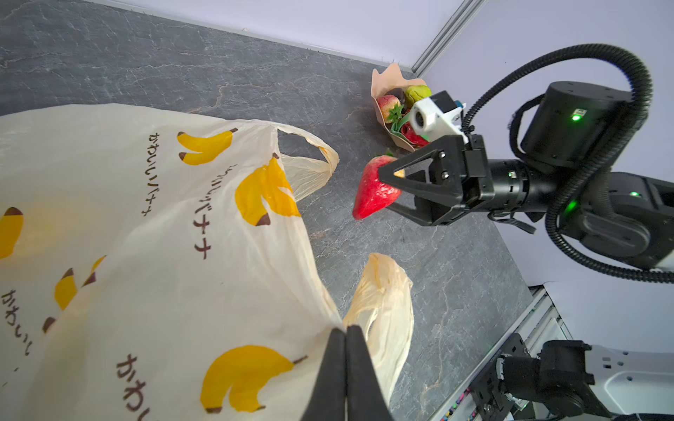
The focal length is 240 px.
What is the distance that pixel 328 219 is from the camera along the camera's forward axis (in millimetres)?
404

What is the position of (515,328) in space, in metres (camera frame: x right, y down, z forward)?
(0.389, 0.252, 0.526)

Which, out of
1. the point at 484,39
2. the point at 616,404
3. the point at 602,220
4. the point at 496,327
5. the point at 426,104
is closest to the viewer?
the point at 602,220

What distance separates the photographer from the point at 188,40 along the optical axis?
41.0 centimetres

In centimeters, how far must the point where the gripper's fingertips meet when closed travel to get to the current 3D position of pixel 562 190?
26.7

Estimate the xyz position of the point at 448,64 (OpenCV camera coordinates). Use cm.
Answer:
(34.0, -42.1, 74.8)

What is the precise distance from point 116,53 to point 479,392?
0.760 metres

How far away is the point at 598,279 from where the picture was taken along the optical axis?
56.4cm

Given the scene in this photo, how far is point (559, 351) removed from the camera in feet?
1.228

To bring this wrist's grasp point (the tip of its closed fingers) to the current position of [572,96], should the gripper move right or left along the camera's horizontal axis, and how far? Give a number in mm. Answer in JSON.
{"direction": "right", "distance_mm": 196}

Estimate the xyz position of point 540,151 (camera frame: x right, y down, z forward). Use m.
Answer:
(0.194, -0.051, 0.230)

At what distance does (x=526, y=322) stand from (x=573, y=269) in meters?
0.189

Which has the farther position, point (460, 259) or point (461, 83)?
point (461, 83)

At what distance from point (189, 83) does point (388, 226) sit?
409mm

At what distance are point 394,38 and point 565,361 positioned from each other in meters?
0.764

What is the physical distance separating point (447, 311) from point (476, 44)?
683 mm

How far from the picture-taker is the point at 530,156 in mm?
240

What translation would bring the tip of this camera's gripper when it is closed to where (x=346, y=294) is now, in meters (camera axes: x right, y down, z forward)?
(0.011, 0.076, 0.273)

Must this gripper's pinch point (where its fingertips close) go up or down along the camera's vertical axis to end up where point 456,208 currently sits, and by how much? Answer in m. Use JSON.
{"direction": "up", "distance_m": 0.050}

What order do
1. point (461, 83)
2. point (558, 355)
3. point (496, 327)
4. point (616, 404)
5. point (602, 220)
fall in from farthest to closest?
point (461, 83) > point (496, 327) > point (558, 355) > point (616, 404) > point (602, 220)

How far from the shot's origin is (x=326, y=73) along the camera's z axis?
55.6 centimetres

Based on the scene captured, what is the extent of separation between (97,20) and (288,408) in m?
0.538

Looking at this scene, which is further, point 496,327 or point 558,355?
point 496,327

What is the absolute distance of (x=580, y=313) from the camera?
60.1 centimetres

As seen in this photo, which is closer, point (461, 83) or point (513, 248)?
point (513, 248)

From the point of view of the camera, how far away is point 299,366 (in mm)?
90

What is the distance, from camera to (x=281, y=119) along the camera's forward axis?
0.439 m
